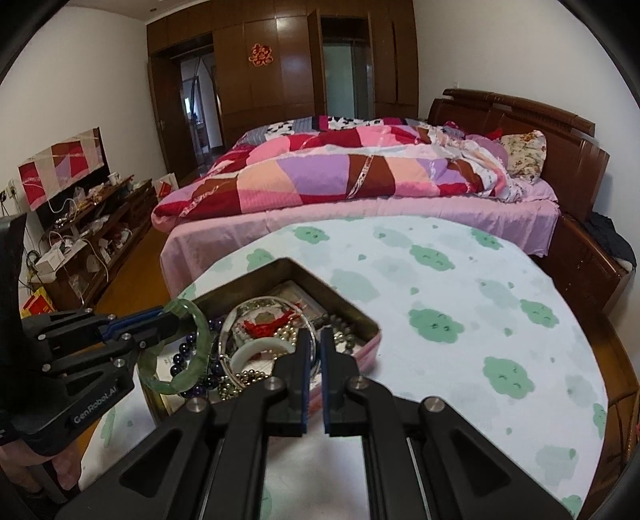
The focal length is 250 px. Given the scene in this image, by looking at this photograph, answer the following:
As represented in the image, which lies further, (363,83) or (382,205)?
(363,83)

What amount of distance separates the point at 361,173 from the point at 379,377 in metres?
0.763

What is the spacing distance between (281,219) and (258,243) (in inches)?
16.77

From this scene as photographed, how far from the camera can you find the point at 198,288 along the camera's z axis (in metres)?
0.305

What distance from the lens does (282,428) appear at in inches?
2.62

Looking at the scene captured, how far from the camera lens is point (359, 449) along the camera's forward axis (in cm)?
15.7

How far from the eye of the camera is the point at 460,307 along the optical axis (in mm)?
255

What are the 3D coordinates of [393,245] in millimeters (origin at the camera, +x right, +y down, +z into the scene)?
(123, -42, 355)

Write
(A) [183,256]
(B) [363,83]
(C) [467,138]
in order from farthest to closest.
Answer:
1. (B) [363,83]
2. (C) [467,138]
3. (A) [183,256]

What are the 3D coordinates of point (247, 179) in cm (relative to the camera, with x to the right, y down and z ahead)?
(-23.0, -33.3, 81.2)

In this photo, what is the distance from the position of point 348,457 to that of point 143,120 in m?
3.386

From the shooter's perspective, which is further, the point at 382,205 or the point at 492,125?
the point at 492,125

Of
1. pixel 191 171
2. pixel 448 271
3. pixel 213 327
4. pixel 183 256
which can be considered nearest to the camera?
pixel 213 327

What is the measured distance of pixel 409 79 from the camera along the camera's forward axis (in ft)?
7.617

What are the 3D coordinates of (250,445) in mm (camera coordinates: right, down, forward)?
(-16, 46, 52)

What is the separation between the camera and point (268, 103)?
2.512m

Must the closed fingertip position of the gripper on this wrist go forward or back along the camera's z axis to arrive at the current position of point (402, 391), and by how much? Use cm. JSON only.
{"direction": "forward", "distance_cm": 6.5}

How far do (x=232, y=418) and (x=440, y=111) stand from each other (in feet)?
9.385

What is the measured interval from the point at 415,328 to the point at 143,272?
5.604 ft

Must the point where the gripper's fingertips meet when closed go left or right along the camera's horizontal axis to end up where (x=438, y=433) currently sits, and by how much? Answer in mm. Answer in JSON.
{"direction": "right", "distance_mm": 34}

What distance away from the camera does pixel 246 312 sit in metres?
0.262

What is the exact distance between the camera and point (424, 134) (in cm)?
115.9

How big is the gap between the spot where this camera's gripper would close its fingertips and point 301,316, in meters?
0.123

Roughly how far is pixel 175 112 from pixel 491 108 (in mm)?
3853

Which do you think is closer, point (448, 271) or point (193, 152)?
point (448, 271)

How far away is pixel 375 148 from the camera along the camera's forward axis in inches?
37.61

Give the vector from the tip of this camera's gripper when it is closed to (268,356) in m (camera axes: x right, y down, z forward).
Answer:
(-0.044, 0.045, 0.100)
